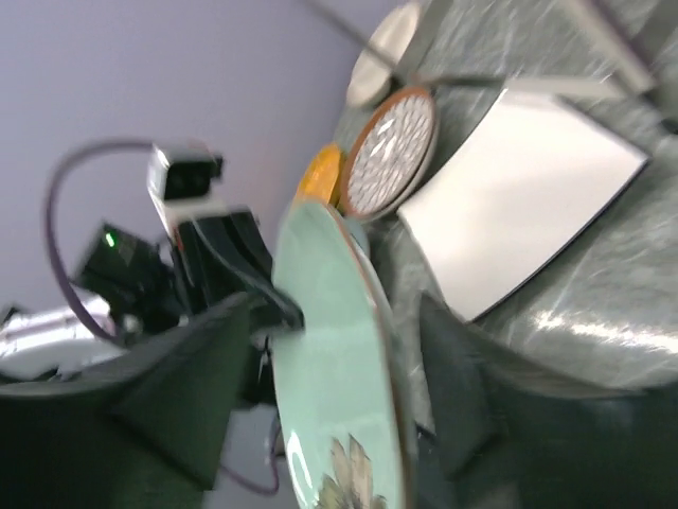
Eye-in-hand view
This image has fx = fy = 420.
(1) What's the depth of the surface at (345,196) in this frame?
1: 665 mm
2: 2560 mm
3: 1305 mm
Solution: 1: 665 mm
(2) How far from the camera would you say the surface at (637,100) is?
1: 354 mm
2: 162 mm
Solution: 1: 354 mm
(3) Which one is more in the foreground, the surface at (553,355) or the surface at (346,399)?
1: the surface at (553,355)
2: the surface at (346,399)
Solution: 2: the surface at (346,399)
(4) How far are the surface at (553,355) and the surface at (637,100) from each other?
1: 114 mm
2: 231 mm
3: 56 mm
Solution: 2: 231 mm
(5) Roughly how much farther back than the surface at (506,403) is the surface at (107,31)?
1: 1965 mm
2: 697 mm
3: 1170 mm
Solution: 2: 697 mm
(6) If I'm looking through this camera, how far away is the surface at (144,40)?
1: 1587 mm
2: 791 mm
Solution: 2: 791 mm
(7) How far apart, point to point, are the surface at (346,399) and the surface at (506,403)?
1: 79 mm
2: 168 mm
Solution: 2: 168 mm
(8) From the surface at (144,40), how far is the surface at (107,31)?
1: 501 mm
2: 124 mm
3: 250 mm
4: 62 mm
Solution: 4: 62 mm
